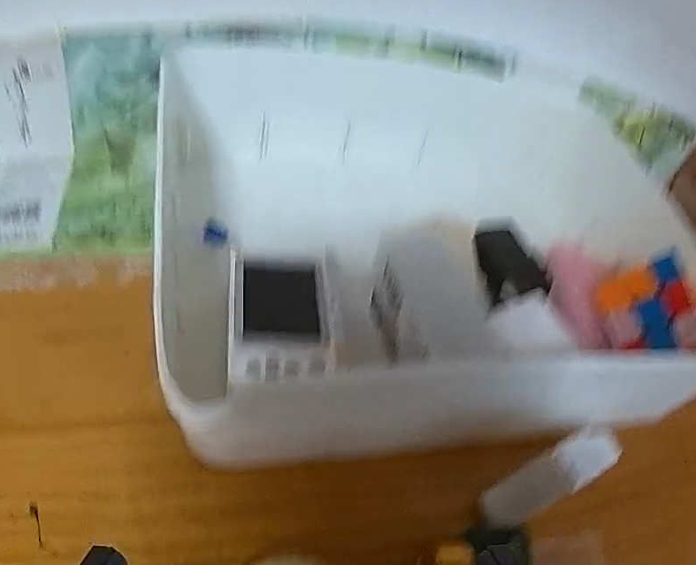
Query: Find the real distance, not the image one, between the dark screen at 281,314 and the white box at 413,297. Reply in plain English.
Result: 2.4 inches
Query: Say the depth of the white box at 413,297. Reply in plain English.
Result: That's 9.7 inches.
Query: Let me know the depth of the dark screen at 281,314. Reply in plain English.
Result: Roughly 10.0 inches.
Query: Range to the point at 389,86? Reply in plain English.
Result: Depth: 14.1 inches.
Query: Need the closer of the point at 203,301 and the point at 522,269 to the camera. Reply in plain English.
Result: The point at 203,301.
